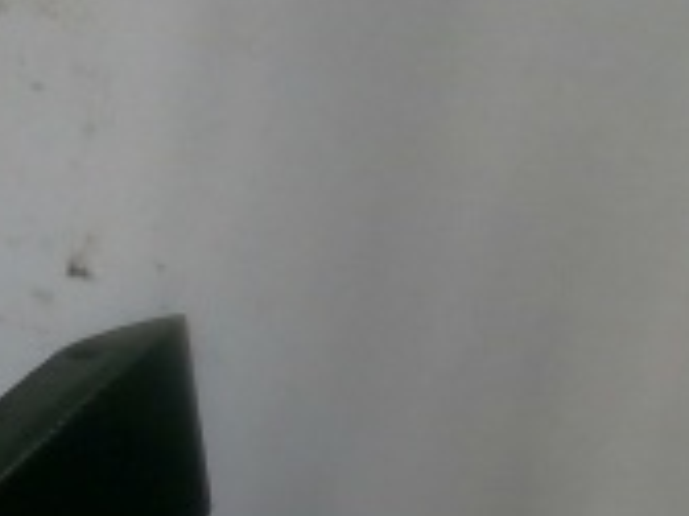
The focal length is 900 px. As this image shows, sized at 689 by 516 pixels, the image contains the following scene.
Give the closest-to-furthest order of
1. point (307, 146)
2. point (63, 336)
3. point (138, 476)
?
1. point (138, 476)
2. point (307, 146)
3. point (63, 336)

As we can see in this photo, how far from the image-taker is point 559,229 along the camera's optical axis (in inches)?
9.31

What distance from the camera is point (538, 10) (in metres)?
0.234

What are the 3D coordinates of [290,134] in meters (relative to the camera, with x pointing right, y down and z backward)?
(-0.013, -0.033, -0.252)

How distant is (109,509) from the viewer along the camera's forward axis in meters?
0.081

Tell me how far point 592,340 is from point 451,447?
1.96 inches

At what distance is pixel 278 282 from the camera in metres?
0.256

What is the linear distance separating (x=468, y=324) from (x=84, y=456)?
6.90 inches

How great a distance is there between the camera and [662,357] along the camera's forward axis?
0.761 feet

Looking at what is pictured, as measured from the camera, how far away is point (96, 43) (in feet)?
0.865

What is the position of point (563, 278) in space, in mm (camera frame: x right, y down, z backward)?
(59, 5, -237)

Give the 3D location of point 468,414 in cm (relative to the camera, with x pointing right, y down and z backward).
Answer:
(3.5, 4.4, -24.6)

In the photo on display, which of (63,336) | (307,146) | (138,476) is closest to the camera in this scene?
(138,476)

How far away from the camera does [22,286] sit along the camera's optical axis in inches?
10.81

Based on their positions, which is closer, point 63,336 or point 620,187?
point 620,187

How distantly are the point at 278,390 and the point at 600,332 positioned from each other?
9.2 centimetres

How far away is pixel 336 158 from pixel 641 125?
0.271 feet

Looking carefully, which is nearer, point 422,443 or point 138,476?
point 138,476

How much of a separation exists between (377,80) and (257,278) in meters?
0.064

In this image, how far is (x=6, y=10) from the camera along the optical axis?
26.9cm

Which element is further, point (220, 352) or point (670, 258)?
point (220, 352)

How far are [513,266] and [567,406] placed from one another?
0.042m

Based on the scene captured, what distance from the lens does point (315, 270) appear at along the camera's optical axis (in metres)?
0.253
